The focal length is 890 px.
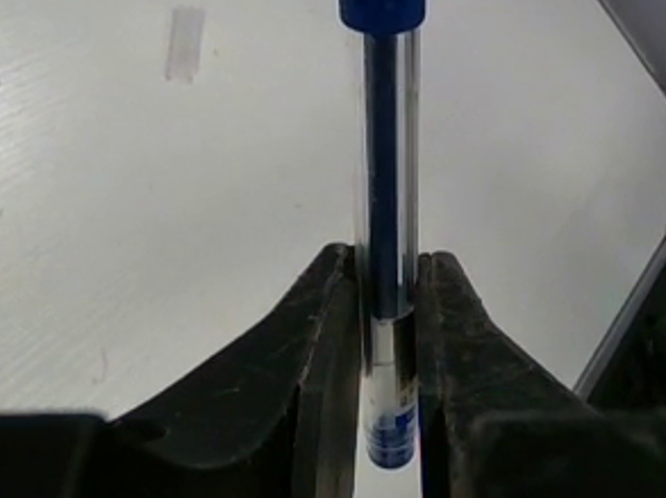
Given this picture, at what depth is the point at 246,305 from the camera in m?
0.436

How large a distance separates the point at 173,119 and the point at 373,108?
350 mm

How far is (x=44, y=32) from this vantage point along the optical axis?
421 millimetres

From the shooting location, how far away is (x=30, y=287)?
381 mm

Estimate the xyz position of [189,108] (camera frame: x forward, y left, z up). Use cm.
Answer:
(45.5, 7.2, 7.2)

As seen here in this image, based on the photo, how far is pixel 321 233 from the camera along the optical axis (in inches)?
18.81

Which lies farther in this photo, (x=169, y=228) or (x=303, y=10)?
(x=303, y=10)

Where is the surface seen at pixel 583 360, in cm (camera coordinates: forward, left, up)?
(56.6, -16.1, -7.1)

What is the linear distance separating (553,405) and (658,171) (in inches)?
26.35

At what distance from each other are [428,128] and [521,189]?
0.083 meters

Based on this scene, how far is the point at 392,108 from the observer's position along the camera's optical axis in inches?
4.35

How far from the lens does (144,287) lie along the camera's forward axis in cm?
40.9

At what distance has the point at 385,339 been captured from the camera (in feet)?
0.434

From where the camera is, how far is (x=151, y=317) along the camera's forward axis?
40.7 centimetres

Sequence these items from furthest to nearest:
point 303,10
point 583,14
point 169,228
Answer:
point 583,14 > point 303,10 > point 169,228

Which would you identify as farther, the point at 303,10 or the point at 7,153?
the point at 303,10

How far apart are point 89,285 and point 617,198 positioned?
409 mm

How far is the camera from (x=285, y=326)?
10.7cm

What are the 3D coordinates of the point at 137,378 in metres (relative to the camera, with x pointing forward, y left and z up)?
(0.395, 0.082, -0.054)

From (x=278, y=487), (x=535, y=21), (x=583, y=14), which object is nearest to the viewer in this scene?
(x=278, y=487)

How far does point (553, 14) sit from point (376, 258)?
614mm

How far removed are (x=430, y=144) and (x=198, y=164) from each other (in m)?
0.165

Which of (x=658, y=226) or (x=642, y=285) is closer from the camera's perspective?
(x=642, y=285)
